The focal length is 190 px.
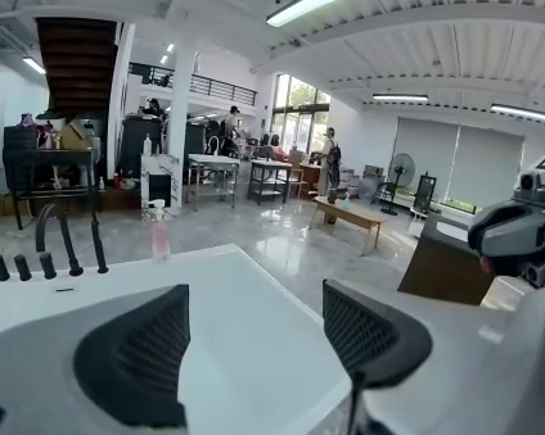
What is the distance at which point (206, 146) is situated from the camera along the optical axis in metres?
3.151

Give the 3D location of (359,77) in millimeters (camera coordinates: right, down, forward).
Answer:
(1950, -2943, 3398)

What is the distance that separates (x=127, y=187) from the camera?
2221mm

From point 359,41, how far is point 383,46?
1.261 ft

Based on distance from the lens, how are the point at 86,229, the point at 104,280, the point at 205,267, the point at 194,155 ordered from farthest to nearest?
1. the point at 194,155
2. the point at 86,229
3. the point at 205,267
4. the point at 104,280

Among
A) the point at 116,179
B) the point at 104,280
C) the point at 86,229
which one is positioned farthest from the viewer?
the point at 116,179

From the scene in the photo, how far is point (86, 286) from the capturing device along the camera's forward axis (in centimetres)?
49.0

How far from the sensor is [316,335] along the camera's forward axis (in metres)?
0.540

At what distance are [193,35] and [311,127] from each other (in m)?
4.434

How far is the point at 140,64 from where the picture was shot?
4983 mm

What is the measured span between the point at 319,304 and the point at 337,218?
86.85 inches

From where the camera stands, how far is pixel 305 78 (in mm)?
3562

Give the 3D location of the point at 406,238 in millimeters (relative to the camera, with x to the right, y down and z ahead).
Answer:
(2299, 398, 3048)

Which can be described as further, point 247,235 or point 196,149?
point 196,149

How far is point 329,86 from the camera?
400.5cm

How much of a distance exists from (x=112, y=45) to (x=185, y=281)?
373.6 cm

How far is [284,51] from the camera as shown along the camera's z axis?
255.4cm

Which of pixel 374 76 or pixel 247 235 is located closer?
pixel 247 235

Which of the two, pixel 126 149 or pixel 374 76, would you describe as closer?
pixel 126 149

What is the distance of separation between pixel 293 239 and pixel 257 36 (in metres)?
3.222

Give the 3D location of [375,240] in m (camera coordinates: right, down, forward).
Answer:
(1.407, 0.336, 2.534)

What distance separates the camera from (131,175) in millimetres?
2347

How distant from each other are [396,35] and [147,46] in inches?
318.84
